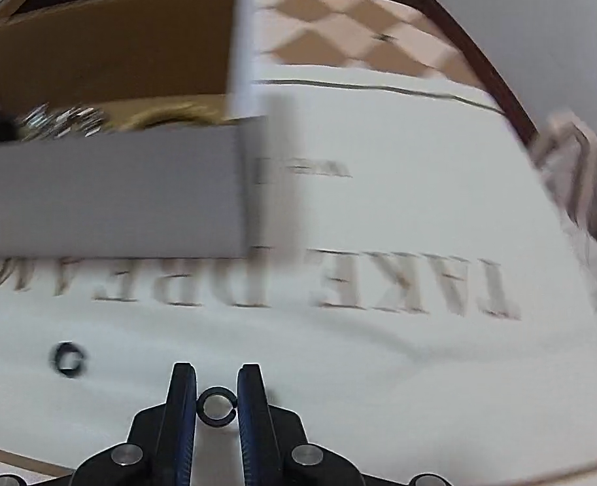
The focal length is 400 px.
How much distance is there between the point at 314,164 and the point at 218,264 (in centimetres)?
7.3

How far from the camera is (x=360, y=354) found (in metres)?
0.148

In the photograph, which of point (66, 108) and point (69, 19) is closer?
point (69, 19)

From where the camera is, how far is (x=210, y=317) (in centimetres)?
15.0

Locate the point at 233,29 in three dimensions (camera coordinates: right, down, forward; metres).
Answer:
(-0.030, -0.116, 0.196)

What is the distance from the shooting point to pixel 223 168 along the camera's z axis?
122mm

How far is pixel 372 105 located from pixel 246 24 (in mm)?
109

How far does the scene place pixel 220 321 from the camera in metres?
0.150

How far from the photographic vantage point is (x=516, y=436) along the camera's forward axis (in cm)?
13.4

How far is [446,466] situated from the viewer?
127 mm

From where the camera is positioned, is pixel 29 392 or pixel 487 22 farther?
pixel 487 22

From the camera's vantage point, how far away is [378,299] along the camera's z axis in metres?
0.161

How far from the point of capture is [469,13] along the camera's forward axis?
1080mm

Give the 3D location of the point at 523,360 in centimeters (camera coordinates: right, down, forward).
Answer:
(10.2, 4.8, 15.3)

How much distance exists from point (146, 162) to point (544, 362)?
18.1 centimetres

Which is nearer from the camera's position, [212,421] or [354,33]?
[212,421]

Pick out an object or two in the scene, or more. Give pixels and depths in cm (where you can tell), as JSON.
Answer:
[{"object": "white printed cloth", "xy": [350, 372], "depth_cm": 14.4}, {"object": "small black ring", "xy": [217, 406]}, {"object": "checkered brown mat", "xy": [350, 31], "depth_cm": 28.7}, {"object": "open white cardboard box", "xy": [88, 208], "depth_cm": 13.2}]

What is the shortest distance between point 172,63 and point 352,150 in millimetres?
112
